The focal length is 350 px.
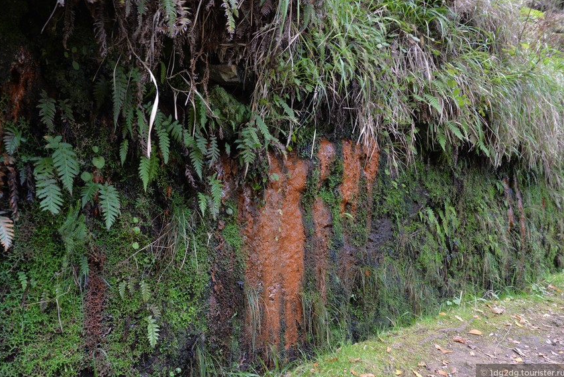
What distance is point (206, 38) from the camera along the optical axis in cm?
235

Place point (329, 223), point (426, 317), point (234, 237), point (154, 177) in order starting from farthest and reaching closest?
1. point (426, 317)
2. point (329, 223)
3. point (234, 237)
4. point (154, 177)

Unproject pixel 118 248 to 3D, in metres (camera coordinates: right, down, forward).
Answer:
(-1.04, 0.39, 2.21)

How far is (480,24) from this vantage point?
4.88 m

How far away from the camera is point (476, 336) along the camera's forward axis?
3598 millimetres

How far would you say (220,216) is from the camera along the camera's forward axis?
264 cm

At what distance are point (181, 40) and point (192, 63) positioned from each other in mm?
159

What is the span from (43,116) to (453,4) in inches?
198

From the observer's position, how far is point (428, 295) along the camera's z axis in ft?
13.0

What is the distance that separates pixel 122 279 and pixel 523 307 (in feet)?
16.0

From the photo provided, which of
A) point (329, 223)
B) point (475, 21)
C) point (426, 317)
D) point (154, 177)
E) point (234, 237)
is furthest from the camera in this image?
point (475, 21)

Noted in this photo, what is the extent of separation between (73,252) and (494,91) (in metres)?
4.98

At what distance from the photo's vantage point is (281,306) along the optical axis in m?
2.90

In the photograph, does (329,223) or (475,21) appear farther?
(475,21)

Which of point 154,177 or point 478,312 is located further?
point 478,312

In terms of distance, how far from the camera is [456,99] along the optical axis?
3996mm

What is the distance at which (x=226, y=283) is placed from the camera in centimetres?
264

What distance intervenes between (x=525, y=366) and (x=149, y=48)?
3.96 m

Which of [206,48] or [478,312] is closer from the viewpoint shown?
[206,48]

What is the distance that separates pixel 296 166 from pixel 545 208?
560cm

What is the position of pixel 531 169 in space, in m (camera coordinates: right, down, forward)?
(4.22, -0.31, 5.87)

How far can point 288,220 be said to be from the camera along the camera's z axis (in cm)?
299

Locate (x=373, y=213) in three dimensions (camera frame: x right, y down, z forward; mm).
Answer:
(960, 264, 3631)
